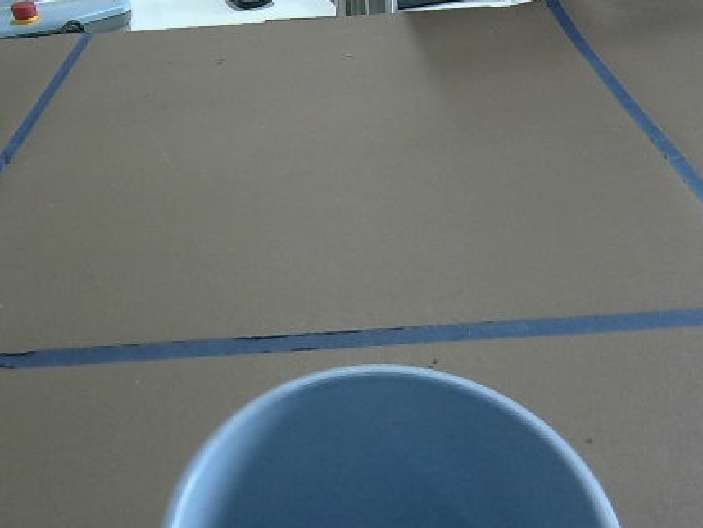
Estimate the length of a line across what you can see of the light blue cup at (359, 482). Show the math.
Actual size ≈ 7.8 cm
Edges: (181, 482), (597, 482)
Size in the image = 597 − 181 = 416 px
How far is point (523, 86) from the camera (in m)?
0.52
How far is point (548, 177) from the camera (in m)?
0.42
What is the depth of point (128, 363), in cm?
31.8
